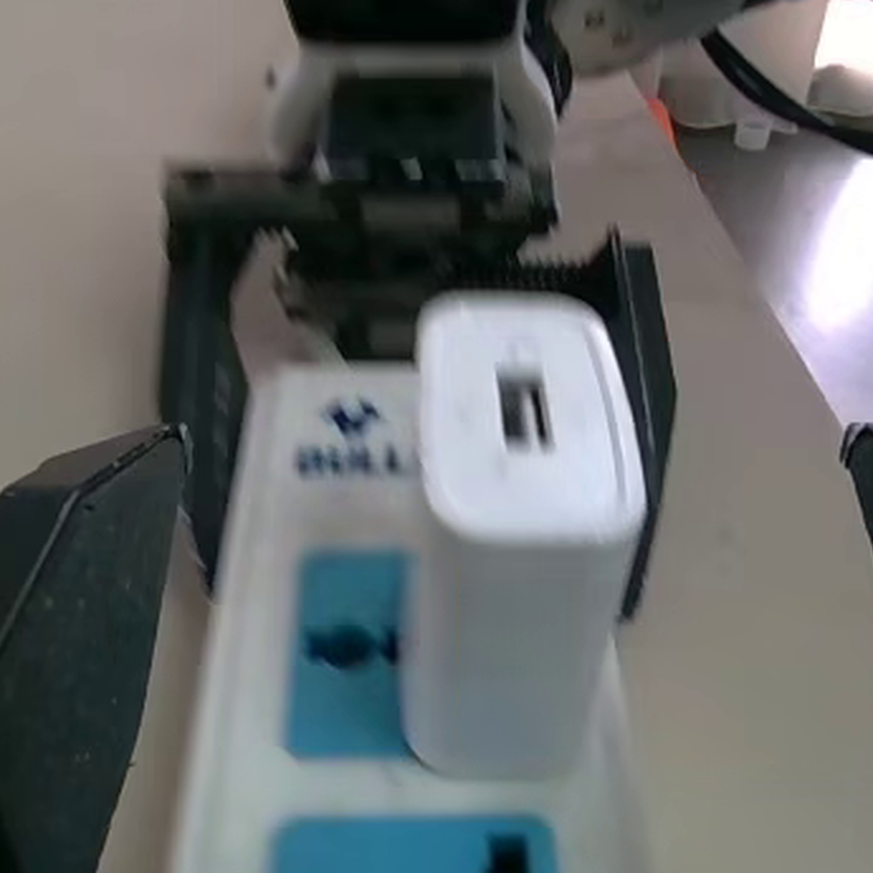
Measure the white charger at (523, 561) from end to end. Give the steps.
True span ~ 6.8 cm
Opposite edges: (512, 777), (538, 296)
Span in pixels = sqrt((538 - 512)**2 + (777 - 296)**2) = 482 px
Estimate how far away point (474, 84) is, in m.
0.201
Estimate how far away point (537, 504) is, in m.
0.115
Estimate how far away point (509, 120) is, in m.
0.213
